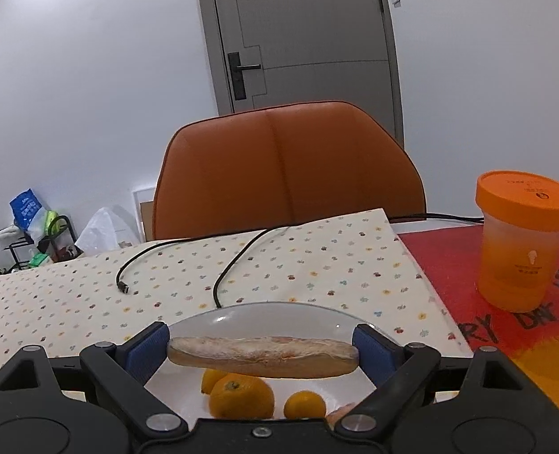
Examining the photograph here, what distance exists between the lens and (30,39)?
1.22m

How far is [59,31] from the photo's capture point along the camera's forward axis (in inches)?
48.64

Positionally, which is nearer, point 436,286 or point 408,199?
point 436,286

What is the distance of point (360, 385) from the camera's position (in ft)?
0.60

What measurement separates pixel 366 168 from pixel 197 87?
1.15m

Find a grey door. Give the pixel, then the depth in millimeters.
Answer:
(297,28), 1333 millimeters

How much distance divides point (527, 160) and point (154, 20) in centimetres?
159.0

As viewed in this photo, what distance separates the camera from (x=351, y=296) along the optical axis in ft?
0.97

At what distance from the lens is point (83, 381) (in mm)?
73

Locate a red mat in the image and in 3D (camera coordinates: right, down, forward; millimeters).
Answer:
(488, 309), at (188, 70, 248)

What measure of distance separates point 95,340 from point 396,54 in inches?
64.05

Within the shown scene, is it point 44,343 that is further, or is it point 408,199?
point 408,199

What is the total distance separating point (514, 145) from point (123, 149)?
1639mm

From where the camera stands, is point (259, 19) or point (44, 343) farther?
point (259, 19)

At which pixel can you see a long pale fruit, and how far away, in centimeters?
(263, 357), 11.6 centimeters

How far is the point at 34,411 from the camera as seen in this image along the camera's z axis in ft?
0.15

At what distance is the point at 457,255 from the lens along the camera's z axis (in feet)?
1.10

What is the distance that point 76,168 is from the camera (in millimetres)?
1537

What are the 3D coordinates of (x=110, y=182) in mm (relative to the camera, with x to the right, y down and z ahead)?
(-882, -248, 1579)

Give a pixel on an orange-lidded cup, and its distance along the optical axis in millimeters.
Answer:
(524, 243), 208 millimeters

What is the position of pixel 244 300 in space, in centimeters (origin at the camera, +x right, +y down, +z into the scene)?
(-3.3, 6.9, 30.6)
